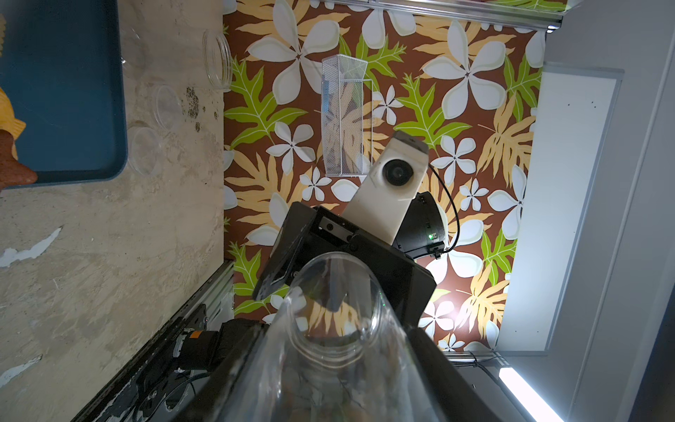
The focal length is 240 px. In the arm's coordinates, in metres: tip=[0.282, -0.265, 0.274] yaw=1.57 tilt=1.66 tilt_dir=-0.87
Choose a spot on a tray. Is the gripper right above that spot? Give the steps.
Tray: pixel (73, 91)
Where the gripper would land: left of the image
Error right in the image ≈ -0.127 m (measured parallel to the ground, though from here the point appears right of the landing spot)
Error up in the image ≈ -0.186 m
Image right, in the arm's axes = (cos(yaw), sin(yaw)) = (cos(1.57), sin(1.57)) = (0.001, 1.000)
Image up, in the arm's axes = (-sin(yaw), cos(yaw)) = (-1.000, 0.001)
Move = error right × image right + error up × image up = -0.127 × (0.001, 1.000) + (-0.186) × (-1.000, 0.001) = (0.186, -0.127) m
New position = tip + move = (0.282, -0.265) + (0.186, -0.127) = (0.468, -0.392) m
Distance to move = √(0.186² + (-0.127)²) = 0.225 m
Lined up (within 0.02 m)? 0.225 ≥ 0.02, so no
